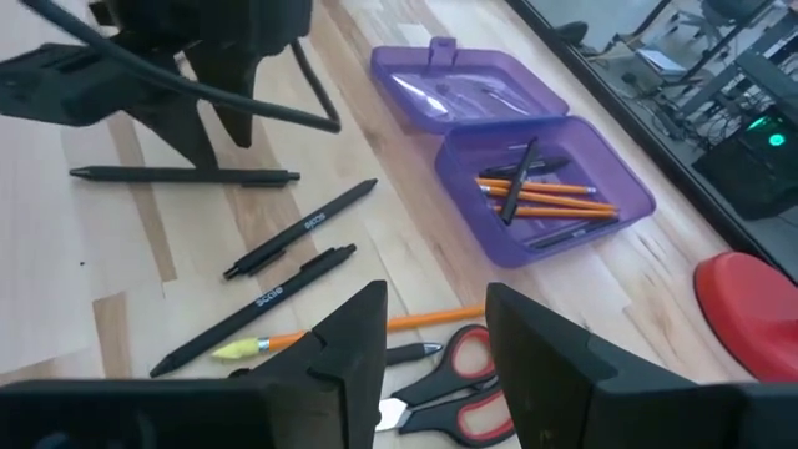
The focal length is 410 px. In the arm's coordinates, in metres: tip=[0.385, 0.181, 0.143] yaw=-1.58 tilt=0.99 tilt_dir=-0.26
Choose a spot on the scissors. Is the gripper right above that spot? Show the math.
Scissors: pixel (405, 415)
Spot straight below the gripper: (324, 404)
Gap right in the image ≈ 0.049 m
Gap up in the image ≈ -0.005 m
Image right, in the arm's axes = (cos(yaw), sin(yaw)) = (cos(-1.58), sin(-1.58)) = (-0.009, -1.000)
Image up, in the arm's axes = (-sin(yaw), cos(yaw)) = (1.000, -0.009)
Move = gap right × image right + gap up × image up = 0.049 × (-0.009, -1.000) + (-0.005) × (1.000, -0.009) = (-0.005, -0.049) m
Target = tip + move = (0.385, 0.181) + (-0.005, -0.049) = (0.380, 0.132) m
Distance to move = √((-0.005)² + (-0.049)²) = 0.049 m
Lined up (within 0.02 m)? 0.049 ≥ 0.02, so no
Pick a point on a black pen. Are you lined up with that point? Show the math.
Black pen: pixel (267, 253)
Spot straight below the gripper: (324, 404)
Gap right in the image ≈ -0.049 m
Gap up in the image ≈ 0.091 m
Image right, in the arm's axes = (cos(yaw), sin(yaw)) = (cos(-1.58), sin(-1.58)) = (-0.009, -1.000)
Image up, in the arm's axes = (-sin(yaw), cos(yaw)) = (1.000, -0.009)
Move = gap right × image right + gap up × image up = -0.049 × (-0.009, -1.000) + 0.091 × (1.000, -0.009) = (0.091, 0.048) m
Target = tip + move = (0.385, 0.181) + (0.091, 0.048) = (0.476, 0.229) m
Distance to move = √(0.091² + 0.048²) = 0.103 m
Lined up (within 0.02 m)? 0.103 ≥ 0.02, so no
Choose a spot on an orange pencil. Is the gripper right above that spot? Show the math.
Orange pencil: pixel (491, 182)
Spot straight below the gripper: (324, 404)
Gap right in the image ≈ 0.139 m
Gap up in the image ≈ 0.206 m
Image right, in the arm's axes = (cos(yaw), sin(yaw)) = (cos(-1.58), sin(-1.58)) = (-0.009, -1.000)
Image up, in the arm's axes = (-sin(yaw), cos(yaw)) = (1.000, -0.009)
Move = gap right × image right + gap up × image up = 0.139 × (-0.009, -1.000) + 0.206 × (1.000, -0.009) = (0.205, -0.141) m
Target = tip + move = (0.385, 0.181) + (0.205, -0.141) = (0.590, 0.040) m
Distance to move = √(0.205² + (-0.141)²) = 0.249 m
Lined up (within 0.02 m)? 0.249 ≥ 0.02, so no
